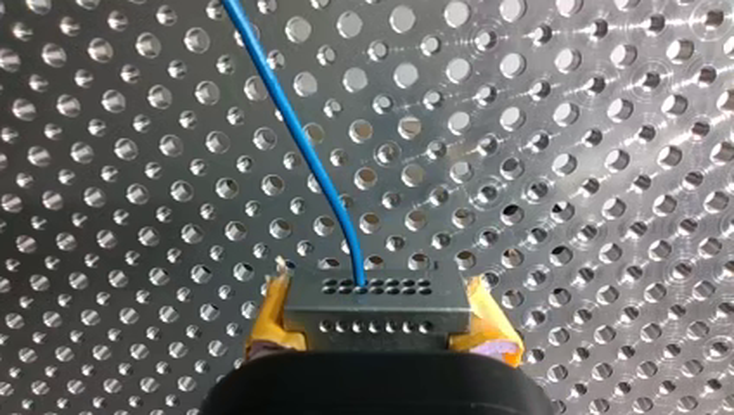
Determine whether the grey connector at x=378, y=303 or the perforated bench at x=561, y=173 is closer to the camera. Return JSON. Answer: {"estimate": "grey connector"}
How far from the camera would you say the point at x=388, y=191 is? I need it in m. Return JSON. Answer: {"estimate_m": 0.219}
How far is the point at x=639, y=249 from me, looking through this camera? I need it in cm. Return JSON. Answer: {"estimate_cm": 22.1}
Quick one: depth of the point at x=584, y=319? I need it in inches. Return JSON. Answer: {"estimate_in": 9.3}
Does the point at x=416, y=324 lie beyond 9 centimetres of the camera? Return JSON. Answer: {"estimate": true}
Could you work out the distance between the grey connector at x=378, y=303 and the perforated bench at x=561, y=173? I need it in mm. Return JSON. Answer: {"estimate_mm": 129}
